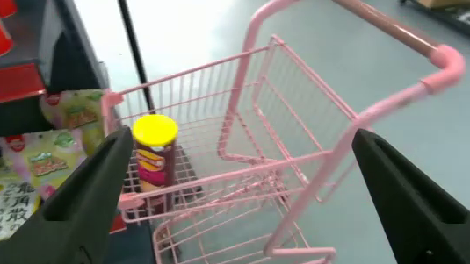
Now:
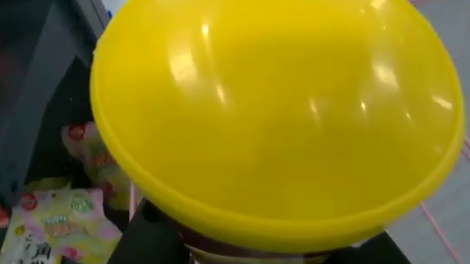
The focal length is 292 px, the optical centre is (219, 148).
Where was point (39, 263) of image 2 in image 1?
[19, 209]
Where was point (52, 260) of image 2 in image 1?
[31, 206]
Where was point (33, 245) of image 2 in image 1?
[12, 197]
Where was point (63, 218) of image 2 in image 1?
[48, 155]
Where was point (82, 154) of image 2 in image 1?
[57, 117]
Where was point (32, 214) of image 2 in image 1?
[21, 154]
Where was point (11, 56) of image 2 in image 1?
[29, 15]
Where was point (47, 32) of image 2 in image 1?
[49, 5]
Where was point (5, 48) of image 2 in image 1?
[23, 11]
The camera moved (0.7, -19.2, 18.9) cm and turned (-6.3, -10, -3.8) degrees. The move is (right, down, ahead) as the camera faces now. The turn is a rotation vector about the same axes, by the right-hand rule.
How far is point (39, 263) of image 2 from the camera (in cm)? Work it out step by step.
Same point in image 1: (19, 209)
Lens distortion: small
With the camera's turn undone = (19, 209) rotated by (6.3, 10, 3.8) degrees = (86, 162)
Parallax in y = 162 − 263 = -101 px
Pixels from centre = 162 − 148 = 14 px
Depth = (focal length × move down − pixels from centre × move ahead) ÷ parallax = (292 × (-19.2) − 14 × 18.9) ÷ (-101) = (-5606.4 − 264.6) ÷ (-101) = -5871 ÷ (-101) = 58.1 cm
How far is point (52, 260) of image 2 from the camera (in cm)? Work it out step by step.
Same point in image 1: (31, 206)
Lens distortion: small
With the camera's turn undone = (31, 206) rotated by (6.3, 10, 3.8) degrees = (96, 160)
Parallax in y = 160 − 260 = -100 px
Pixels from centre = 160 − 148 = 12 px
Depth = (focal length × move down − pixels from centre × move ahead) ÷ parallax = (292 × (-19.2) − 12 × 18.9) ÷ (-100) = (-5606.4 − 226.8) ÷ (-100) = -5833.2 ÷ (-100) = 58.3 cm
